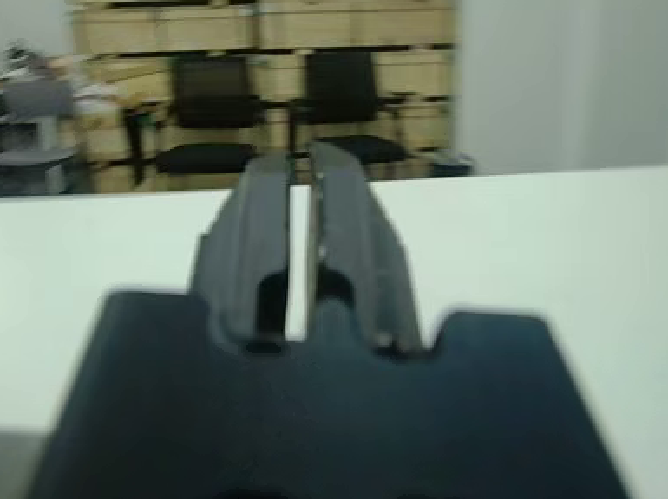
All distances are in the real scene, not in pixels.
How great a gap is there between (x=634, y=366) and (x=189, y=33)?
2.706 meters

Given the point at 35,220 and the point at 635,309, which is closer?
the point at 635,309

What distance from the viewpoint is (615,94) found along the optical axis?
8.210ft

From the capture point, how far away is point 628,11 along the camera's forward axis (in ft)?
7.718

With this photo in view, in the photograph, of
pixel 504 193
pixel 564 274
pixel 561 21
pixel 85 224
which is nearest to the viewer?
pixel 564 274

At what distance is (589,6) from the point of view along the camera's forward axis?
7.655 ft

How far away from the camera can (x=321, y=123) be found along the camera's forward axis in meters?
2.468

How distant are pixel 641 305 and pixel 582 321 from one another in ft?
0.175

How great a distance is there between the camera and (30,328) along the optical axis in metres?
0.330

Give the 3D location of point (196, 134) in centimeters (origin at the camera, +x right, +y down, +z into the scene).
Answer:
(-69.4, -58.4, 250.9)

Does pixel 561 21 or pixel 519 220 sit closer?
pixel 519 220

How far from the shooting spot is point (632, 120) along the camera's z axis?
2558 millimetres

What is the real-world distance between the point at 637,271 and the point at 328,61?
218.4 cm

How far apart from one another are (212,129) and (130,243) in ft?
7.086

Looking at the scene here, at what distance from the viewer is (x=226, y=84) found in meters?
2.414

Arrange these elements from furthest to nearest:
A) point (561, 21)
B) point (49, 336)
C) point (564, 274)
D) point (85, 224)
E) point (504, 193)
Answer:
point (561, 21) > point (504, 193) > point (85, 224) > point (564, 274) > point (49, 336)

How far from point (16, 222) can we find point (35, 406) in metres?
0.335

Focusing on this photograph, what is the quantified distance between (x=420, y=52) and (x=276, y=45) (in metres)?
0.727

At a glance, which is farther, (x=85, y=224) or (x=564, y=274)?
(x=85, y=224)

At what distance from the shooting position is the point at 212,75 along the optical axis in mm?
2391

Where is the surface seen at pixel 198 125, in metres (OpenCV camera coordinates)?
(-0.662, -0.608, 2.425)

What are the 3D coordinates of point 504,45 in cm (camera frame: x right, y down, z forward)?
(78.7, -94.8, 237.6)

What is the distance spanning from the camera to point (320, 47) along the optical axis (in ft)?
8.265
